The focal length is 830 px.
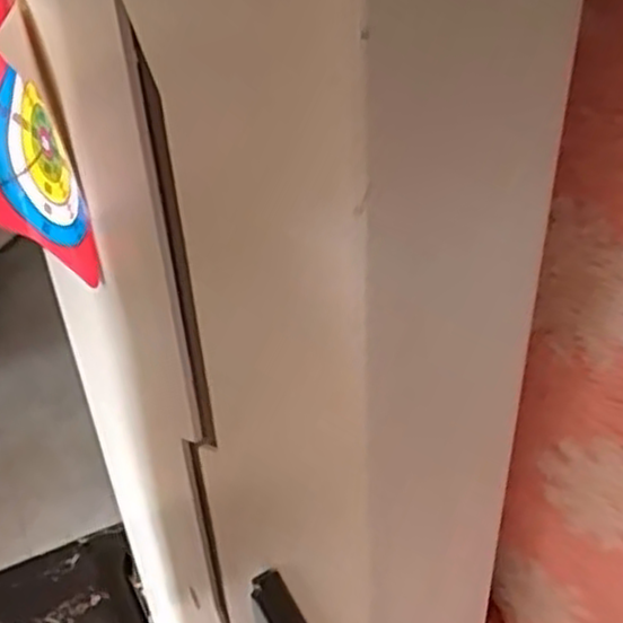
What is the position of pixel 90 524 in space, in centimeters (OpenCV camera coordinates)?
(-40.5, 39.1, 150.2)

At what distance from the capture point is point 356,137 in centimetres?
14.3

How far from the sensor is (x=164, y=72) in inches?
9.09

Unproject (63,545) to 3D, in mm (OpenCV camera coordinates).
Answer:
(-447, 423, 1475)

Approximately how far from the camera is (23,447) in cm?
161.2

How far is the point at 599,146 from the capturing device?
213mm

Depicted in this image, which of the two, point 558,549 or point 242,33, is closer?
point 242,33

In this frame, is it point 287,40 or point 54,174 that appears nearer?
point 287,40

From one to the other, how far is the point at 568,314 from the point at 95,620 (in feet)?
4.35

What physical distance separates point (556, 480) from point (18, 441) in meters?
1.52

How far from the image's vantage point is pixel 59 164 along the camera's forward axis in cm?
51.4

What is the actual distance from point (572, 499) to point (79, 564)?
4.405 ft

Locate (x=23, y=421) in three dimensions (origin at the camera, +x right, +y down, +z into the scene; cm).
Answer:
(-58.7, 22.4, 166.3)

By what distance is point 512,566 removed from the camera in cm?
30.9

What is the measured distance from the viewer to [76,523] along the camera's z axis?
150.0cm

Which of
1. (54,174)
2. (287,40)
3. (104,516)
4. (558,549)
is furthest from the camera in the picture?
(104,516)

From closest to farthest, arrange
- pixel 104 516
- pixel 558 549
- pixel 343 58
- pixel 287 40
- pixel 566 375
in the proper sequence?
pixel 343 58 < pixel 287 40 < pixel 566 375 < pixel 558 549 < pixel 104 516

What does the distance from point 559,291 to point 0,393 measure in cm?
165.3

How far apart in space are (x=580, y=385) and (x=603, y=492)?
42 millimetres

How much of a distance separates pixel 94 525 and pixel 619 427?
139.5 cm

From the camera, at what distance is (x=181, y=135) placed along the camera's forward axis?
0.780 ft

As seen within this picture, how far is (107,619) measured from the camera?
1.37 metres

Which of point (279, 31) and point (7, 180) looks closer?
point (279, 31)
